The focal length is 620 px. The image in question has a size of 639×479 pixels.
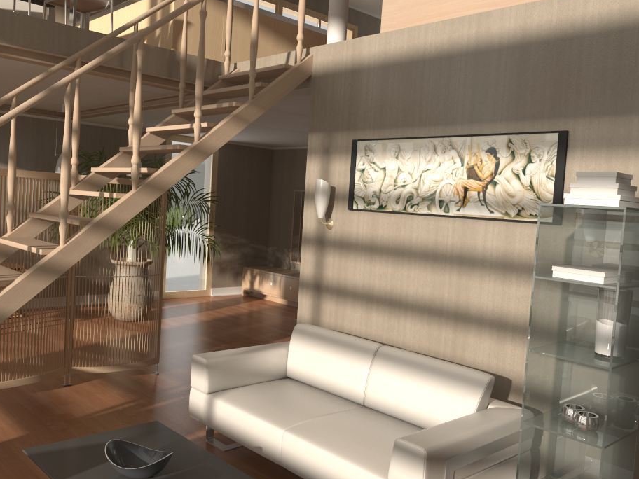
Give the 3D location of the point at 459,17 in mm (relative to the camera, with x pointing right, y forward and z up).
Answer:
(833, 3710, 1326)

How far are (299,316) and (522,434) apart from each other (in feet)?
7.47

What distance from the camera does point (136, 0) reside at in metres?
6.66

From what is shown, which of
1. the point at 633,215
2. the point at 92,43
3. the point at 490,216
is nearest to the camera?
the point at 633,215

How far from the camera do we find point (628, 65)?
118 inches

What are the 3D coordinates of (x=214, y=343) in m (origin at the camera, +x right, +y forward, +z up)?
(-1.11, 6.53, -1.09)

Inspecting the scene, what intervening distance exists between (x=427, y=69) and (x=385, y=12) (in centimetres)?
77

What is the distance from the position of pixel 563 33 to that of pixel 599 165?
73 centimetres

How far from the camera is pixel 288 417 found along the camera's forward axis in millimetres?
3302

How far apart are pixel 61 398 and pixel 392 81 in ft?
10.7

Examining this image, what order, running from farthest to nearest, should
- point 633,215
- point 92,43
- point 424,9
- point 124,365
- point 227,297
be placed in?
point 227,297, point 124,365, point 92,43, point 424,9, point 633,215

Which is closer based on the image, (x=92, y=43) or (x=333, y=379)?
(x=333, y=379)

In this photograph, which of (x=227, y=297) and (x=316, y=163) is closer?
(x=316, y=163)

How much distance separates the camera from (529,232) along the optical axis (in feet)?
11.1

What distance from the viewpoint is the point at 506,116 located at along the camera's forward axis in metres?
3.48

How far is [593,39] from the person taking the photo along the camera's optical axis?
3.13m

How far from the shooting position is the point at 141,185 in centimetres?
380

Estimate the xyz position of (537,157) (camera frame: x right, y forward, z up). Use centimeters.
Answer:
(117, 333, 44)

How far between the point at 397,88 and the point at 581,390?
2.16 m

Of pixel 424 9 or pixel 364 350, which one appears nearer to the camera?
pixel 364 350

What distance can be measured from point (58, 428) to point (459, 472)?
8.57ft

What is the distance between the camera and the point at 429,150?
385 centimetres

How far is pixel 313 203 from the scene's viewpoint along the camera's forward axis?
4.62 metres
